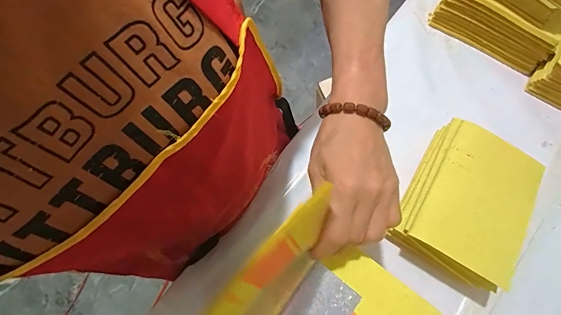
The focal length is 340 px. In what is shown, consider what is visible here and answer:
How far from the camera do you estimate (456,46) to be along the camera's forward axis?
51.0cm

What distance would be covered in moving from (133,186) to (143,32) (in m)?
0.089

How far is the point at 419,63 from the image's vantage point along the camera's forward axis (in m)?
0.504

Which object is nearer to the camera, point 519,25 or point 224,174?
point 224,174

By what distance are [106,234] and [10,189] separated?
0.063m

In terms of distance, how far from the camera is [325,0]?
0.291 meters

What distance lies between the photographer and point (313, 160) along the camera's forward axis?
0.262 meters

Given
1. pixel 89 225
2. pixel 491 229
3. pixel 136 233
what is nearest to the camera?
pixel 89 225

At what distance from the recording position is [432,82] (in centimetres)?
50.0

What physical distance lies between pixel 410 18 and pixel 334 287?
0.424 m

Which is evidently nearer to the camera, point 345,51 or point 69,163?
point 69,163

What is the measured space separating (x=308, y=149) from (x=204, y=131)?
0.842 feet

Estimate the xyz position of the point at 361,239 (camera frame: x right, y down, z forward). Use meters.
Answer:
(0.062, 0.062, 0.257)

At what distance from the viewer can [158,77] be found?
0.184 m

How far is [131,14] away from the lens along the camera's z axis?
0.527ft

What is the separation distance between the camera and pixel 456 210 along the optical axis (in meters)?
0.367

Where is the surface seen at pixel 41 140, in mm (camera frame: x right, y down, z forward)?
(-108, -8, 159)

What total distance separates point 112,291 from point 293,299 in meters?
1.304

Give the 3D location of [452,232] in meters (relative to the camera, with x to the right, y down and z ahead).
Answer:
(0.185, 0.081, 0.357)

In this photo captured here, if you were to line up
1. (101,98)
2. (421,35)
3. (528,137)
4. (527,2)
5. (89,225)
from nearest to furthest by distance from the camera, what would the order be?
1. (101,98)
2. (89,225)
3. (527,2)
4. (528,137)
5. (421,35)

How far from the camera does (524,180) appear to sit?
1.217 ft

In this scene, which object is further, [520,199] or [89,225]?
[520,199]

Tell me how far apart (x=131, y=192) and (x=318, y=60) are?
138.5 centimetres
